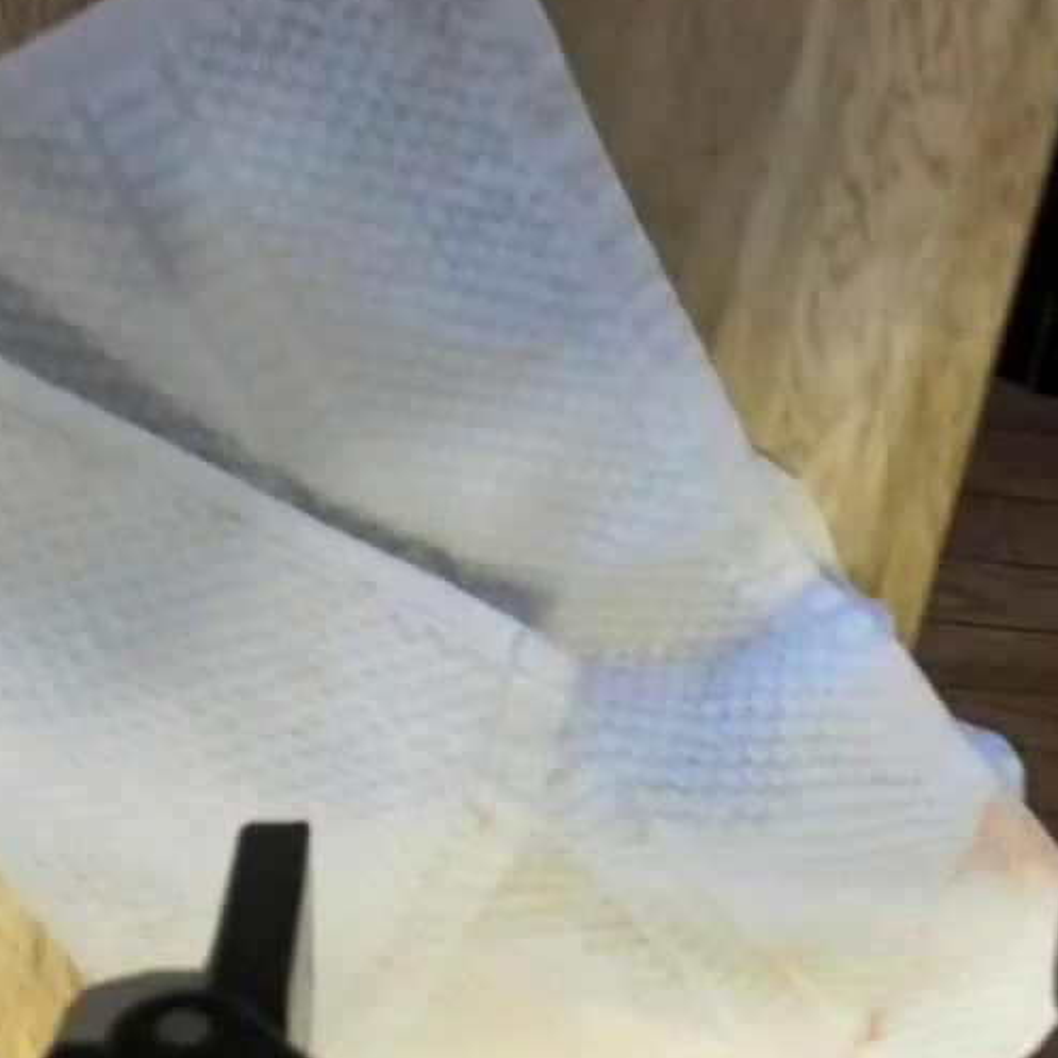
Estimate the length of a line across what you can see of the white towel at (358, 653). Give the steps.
Real size: about 15.7 cm
Endpoints: (2, 873), (740, 419)
Apparent size = sqrt((740 - 2)^2 + (873 - 419)^2) = 866 px
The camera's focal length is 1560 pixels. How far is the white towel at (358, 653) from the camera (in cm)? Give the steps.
Distance from the camera = focal length * real size / apparent size = 1560 * 15.7 / 866 = 28.3 cm
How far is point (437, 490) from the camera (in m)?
0.283
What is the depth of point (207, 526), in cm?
26.5
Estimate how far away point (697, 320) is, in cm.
27.9
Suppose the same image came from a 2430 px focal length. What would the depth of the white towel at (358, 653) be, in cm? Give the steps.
Distance from the camera = focal length * real size / apparent size = 2430 * 15.7 / 866 = 44.1 cm
